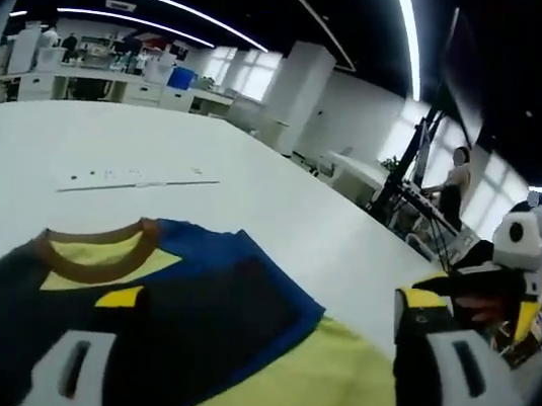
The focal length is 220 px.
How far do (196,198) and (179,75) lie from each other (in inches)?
92.14

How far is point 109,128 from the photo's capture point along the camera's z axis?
396mm

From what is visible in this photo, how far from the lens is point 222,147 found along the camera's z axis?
60.9 centimetres

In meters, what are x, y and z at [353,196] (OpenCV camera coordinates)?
(0.908, -0.067, 2.250)

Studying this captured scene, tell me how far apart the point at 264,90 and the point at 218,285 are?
18.905ft

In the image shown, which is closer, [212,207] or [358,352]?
[358,352]

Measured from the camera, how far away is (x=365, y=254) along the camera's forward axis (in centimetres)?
39.5

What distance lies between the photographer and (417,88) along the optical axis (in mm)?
2840

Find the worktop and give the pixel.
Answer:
[87,137]

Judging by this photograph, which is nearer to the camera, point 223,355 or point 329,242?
point 223,355

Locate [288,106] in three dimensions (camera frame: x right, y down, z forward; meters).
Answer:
(0.349, -1.931, 3.986)

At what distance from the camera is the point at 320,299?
0.24m

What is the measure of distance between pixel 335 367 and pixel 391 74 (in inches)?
205.22

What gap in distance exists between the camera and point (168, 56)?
1.69 meters

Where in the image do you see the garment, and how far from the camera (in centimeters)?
(188, 309), 15.5 centimeters

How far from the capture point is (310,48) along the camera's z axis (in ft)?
11.88

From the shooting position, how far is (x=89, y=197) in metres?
0.20

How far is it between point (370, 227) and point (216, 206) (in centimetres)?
43.6

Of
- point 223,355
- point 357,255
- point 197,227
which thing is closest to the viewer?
point 223,355
